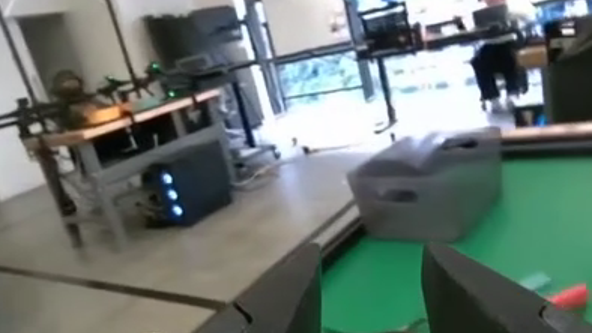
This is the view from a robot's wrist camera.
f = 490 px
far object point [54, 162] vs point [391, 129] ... point [391, 129]
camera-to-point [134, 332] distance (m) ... 2.27
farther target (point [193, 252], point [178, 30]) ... point [178, 30]
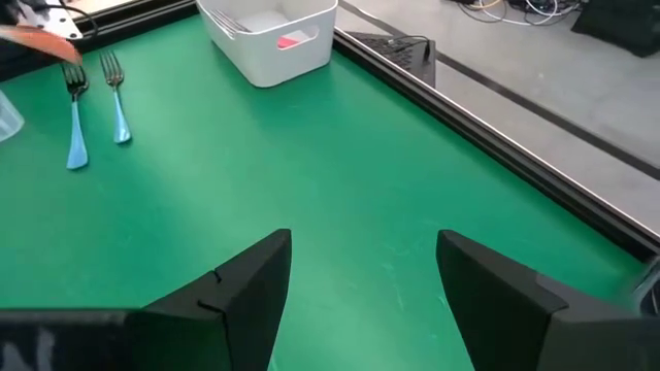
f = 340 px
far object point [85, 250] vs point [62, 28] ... point [62, 28]
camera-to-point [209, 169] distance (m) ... 0.36
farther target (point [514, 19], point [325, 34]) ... point [514, 19]
